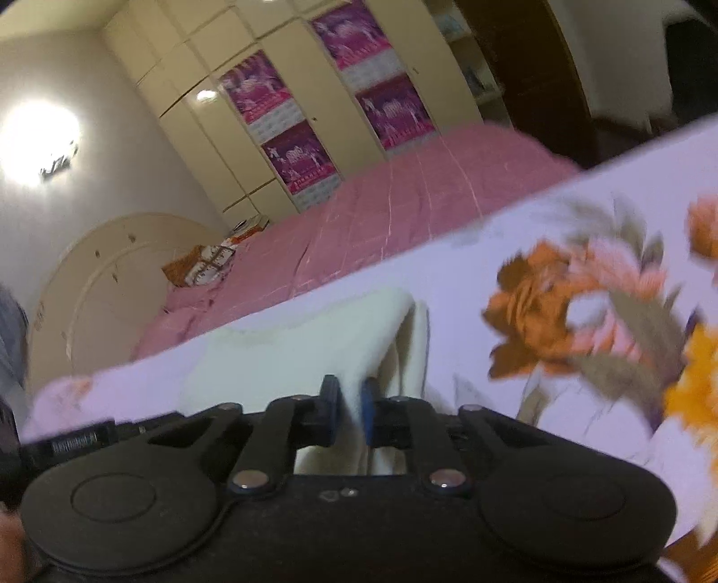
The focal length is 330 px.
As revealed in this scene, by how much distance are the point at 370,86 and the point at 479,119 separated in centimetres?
75.6

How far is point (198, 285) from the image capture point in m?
1.59

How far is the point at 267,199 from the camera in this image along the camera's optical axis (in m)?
2.27

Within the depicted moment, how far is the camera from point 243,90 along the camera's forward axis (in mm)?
1787

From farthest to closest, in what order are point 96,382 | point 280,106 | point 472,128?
point 280,106
point 472,128
point 96,382

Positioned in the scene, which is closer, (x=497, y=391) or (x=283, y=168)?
(x=497, y=391)

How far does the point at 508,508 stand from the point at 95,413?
0.60 metres

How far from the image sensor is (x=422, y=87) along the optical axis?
5.844 feet

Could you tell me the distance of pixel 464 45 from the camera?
1.81 meters

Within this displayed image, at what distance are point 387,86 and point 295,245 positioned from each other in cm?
128.0

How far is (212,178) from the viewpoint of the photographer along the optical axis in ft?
7.09

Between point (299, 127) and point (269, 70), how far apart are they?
0.46 metres

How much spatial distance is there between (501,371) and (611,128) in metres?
3.13

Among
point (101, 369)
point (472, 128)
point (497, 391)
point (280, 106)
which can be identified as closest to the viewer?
point (497, 391)

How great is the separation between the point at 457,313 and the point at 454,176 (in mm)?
1055

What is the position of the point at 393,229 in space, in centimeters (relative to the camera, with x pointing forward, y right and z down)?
(98.5, 11.8, -23.1)

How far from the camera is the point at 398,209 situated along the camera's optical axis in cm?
108.5

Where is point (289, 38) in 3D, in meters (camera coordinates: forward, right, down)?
(1.574, -0.403, -1.685)

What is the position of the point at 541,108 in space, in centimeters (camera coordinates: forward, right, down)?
(205.1, 152.1, -160.6)

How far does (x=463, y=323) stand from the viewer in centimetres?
19.5

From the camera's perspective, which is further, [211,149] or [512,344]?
[211,149]

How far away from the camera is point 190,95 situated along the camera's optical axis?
5.816 ft

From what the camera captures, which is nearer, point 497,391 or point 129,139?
point 497,391
